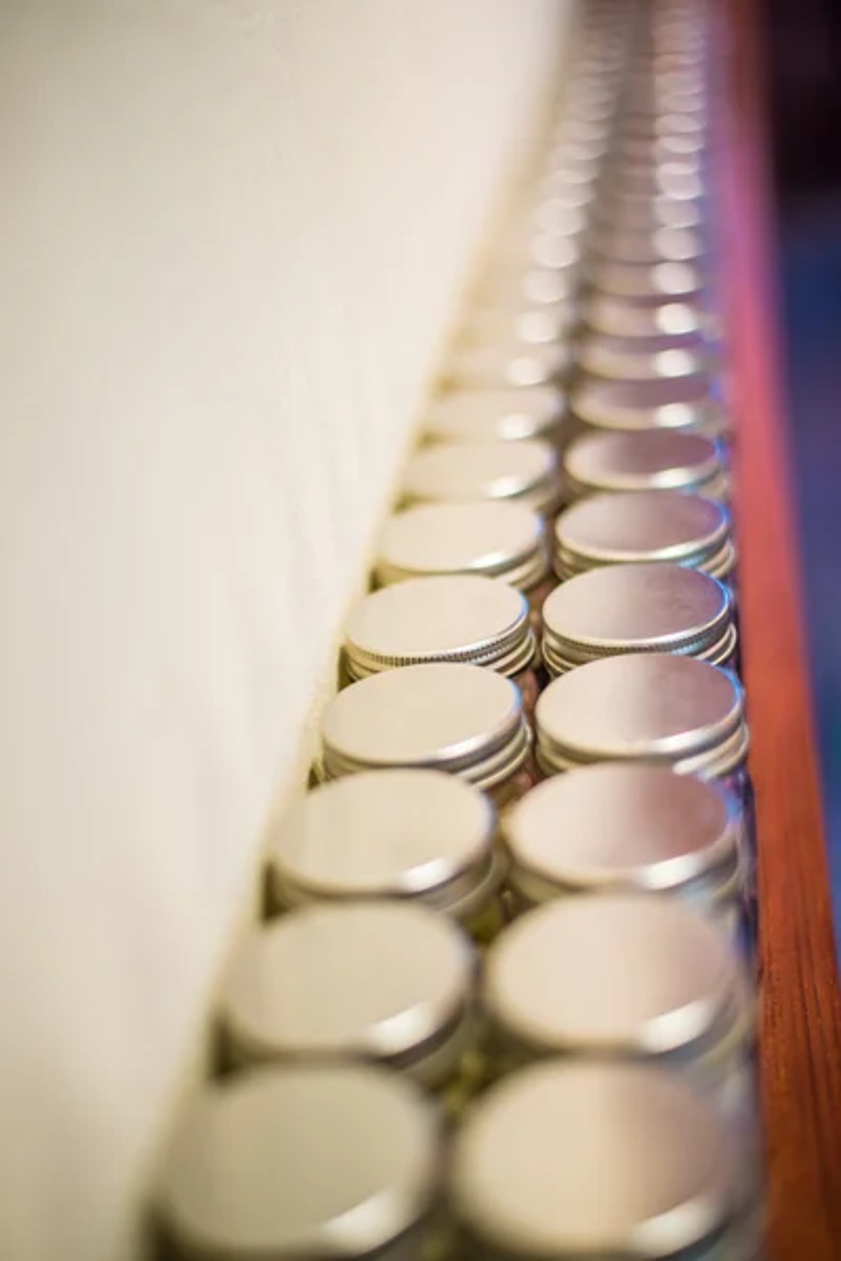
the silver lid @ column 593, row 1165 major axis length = 0.05 meters.
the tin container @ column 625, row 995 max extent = 0.05 meters.
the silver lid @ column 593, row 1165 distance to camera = 0.40 meters.
